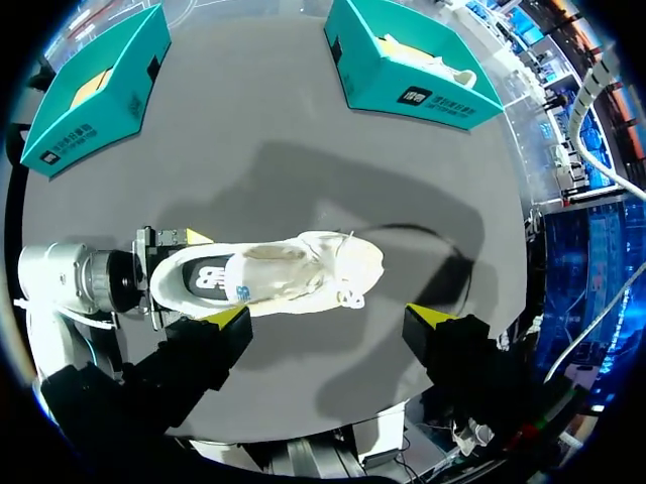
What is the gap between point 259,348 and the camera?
27.6 centimetres

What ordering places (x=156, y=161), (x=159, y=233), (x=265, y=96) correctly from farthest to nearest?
(x=265, y=96)
(x=156, y=161)
(x=159, y=233)

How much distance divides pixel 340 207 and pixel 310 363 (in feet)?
0.831

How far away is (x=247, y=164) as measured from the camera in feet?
0.969

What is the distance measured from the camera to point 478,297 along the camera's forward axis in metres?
0.403

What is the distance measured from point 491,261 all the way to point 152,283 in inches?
25.24

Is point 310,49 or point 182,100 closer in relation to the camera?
point 182,100

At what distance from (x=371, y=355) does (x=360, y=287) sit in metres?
0.157

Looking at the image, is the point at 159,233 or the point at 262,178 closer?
the point at 159,233

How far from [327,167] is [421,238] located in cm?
20.8

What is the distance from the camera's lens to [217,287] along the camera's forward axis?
23.5 cm

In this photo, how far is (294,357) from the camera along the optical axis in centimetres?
28.7

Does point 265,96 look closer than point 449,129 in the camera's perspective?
Yes

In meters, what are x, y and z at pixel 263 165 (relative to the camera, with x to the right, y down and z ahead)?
(-0.096, -0.100, 0.302)

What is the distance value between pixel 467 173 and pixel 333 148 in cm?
33.9

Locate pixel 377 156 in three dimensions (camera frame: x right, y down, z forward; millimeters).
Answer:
(86, -133, 354)

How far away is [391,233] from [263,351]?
0.912 ft

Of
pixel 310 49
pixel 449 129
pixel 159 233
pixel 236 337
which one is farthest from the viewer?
pixel 449 129

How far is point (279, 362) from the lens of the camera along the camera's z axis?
28.0 centimetres

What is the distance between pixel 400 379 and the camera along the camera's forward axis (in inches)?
13.04

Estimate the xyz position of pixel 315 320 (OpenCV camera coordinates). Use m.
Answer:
(-0.019, 0.131, 0.302)

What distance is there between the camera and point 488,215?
43.3 centimetres

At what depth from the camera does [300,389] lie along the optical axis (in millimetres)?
283
